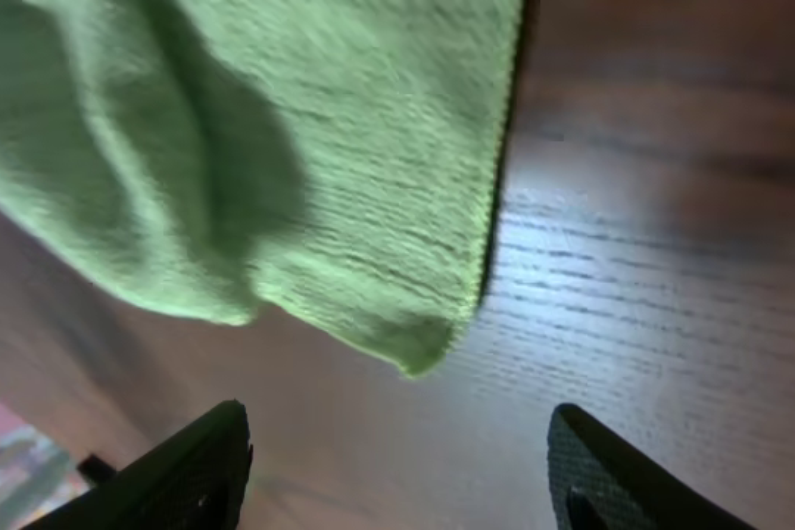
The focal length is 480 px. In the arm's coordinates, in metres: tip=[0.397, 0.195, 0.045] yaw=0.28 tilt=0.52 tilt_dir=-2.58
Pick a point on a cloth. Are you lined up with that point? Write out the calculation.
Cloth: pixel (237, 147)
Where the gripper would land: (488, 297)
Offset right in the picture ≈ -0.086 m
Offset up in the picture ≈ 0.029 m
Picture right, in the arm's axes = (cos(yaw), sin(yaw)) = (cos(0.28), sin(0.28)) = (0.961, 0.276)
Picture up, in the arm's axes = (-sin(yaw), cos(yaw)) = (-0.276, 0.961)
Move = offset right × picture right + offset up × picture up = -0.086 × (0.961, 0.276) + 0.029 × (-0.276, 0.961) = (-0.091, 0.004) m
Target = tip + move = (0.397, 0.195) + (-0.091, 0.004) = (0.306, 0.199) m
Length of the move = √((-0.091)² + 0.004²) = 0.091 m
Lined up (within 0.02 m)? 0.091 ≥ 0.02, so no
